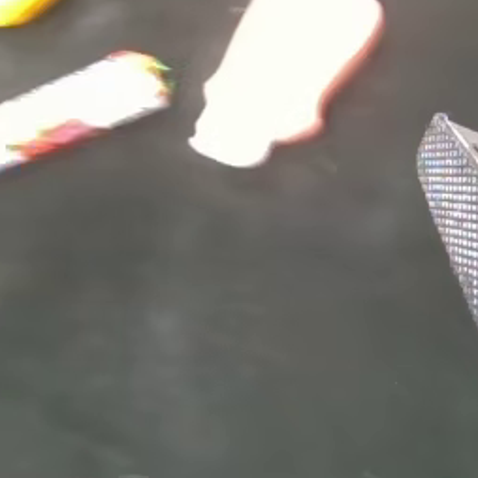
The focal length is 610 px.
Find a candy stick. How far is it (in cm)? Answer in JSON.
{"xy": [72, 115], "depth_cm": 34.1}
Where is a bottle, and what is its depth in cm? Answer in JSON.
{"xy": [294, 63], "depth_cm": 31.1}
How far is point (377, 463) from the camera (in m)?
0.234
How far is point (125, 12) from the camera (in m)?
0.386
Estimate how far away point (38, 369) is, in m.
0.284
